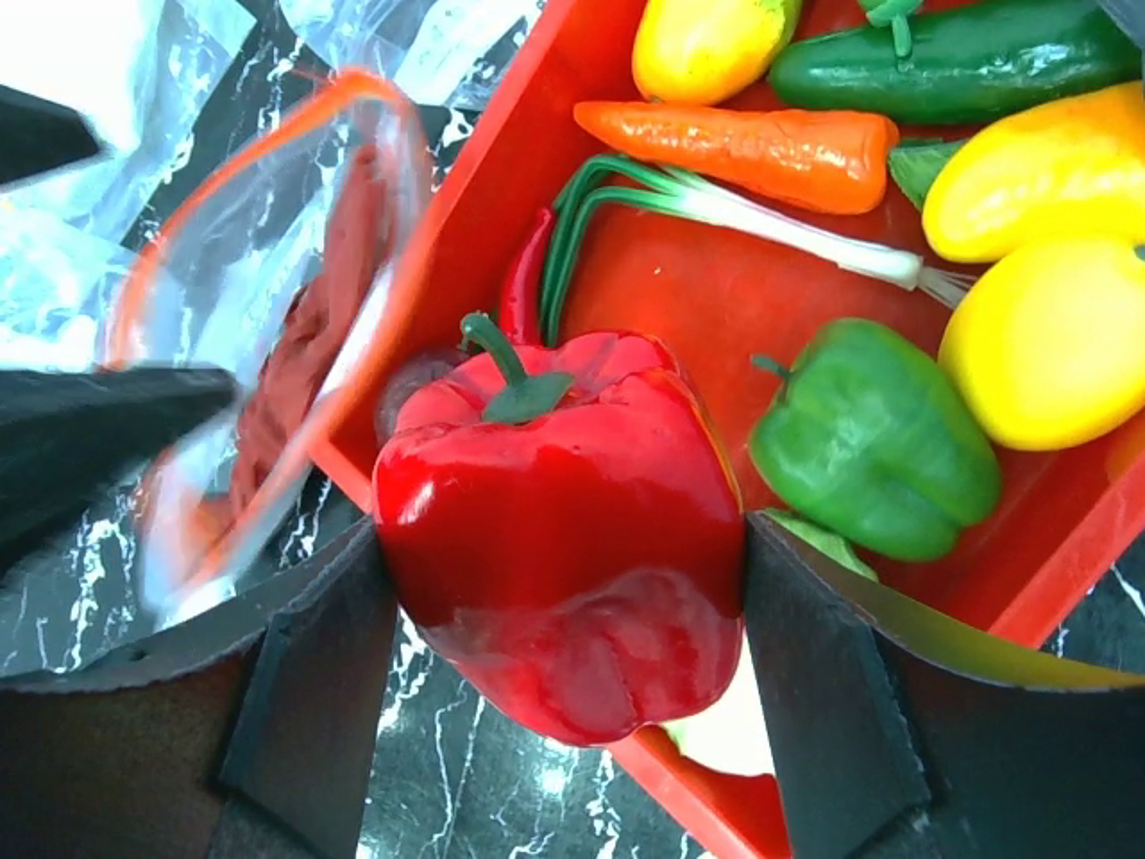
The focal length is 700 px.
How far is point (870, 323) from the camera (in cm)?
25.3
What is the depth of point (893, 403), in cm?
24.0
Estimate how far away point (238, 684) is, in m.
0.074
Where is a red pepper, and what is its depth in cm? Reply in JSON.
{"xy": [559, 510], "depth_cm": 11.7}
